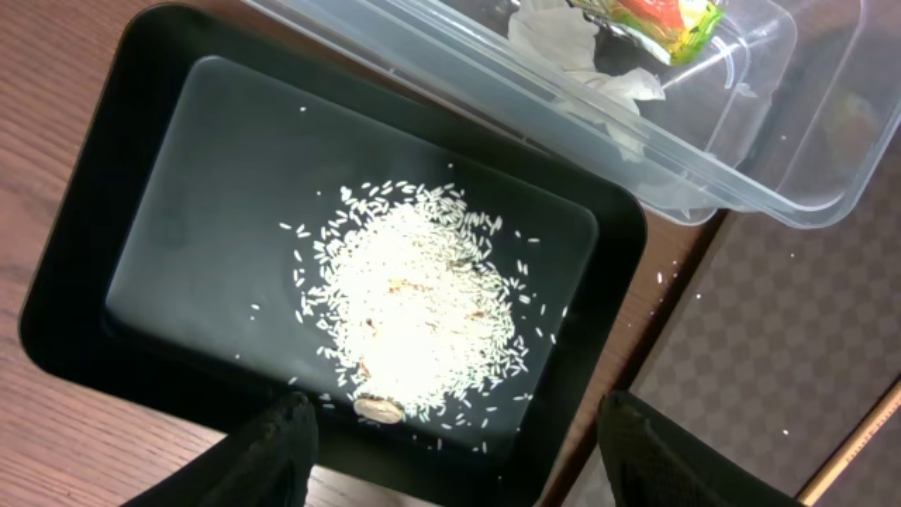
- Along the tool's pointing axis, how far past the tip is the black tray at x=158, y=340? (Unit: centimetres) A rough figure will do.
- approximately 14 centimetres
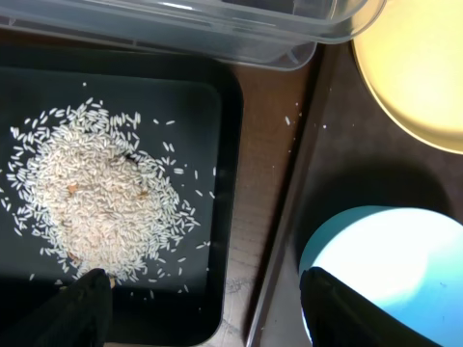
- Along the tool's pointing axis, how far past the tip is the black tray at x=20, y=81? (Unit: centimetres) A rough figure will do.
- approximately 15 centimetres
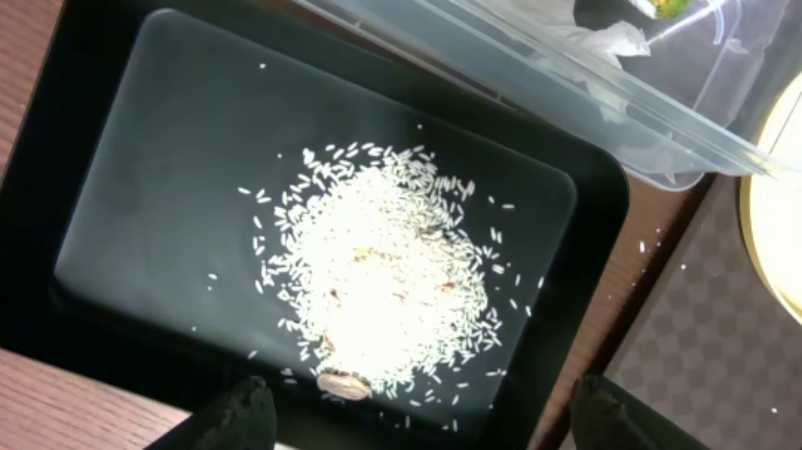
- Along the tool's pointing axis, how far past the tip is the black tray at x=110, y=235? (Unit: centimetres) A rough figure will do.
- approximately 15 centimetres
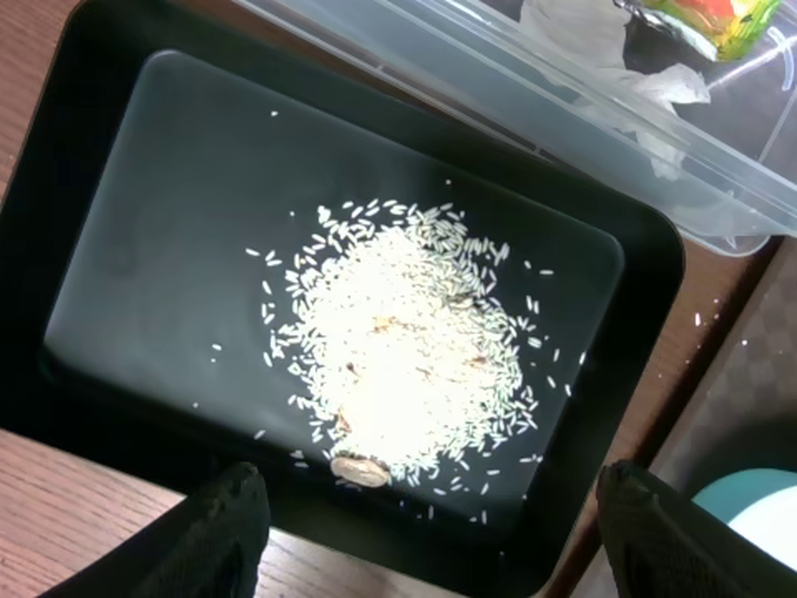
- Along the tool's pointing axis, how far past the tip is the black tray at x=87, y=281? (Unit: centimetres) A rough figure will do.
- approximately 16 centimetres
